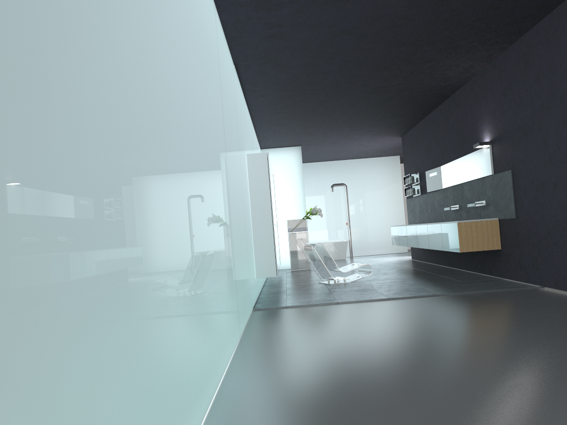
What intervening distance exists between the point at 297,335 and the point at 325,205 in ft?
45.4

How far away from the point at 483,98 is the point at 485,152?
98 cm

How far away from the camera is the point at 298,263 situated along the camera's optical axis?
565 inches

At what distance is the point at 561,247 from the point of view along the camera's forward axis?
22.3 ft

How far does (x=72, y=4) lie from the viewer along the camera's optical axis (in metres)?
1.53

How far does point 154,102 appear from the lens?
246cm

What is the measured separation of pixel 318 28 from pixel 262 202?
3229 mm

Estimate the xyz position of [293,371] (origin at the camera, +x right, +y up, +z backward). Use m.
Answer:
(0.08, -1.21, -4.01)

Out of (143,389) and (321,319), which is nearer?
(143,389)

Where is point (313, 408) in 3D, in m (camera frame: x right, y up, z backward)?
(0.19, -1.18, -3.13)

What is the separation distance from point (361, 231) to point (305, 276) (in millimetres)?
7198

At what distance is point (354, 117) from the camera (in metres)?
11.9

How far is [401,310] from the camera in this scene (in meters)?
6.47

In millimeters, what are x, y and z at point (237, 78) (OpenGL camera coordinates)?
(-762, 2418, -8187)

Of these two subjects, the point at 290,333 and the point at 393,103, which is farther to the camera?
the point at 393,103

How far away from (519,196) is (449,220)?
3407 millimetres

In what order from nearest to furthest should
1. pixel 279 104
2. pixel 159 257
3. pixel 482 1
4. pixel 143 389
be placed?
pixel 143 389 → pixel 159 257 → pixel 482 1 → pixel 279 104

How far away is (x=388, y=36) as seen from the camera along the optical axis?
6.97 metres

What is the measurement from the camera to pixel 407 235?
1234 cm

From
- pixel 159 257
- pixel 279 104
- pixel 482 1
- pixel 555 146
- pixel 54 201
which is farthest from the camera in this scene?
pixel 279 104

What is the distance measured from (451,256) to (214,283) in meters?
8.71

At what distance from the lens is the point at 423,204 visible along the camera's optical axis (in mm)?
13256
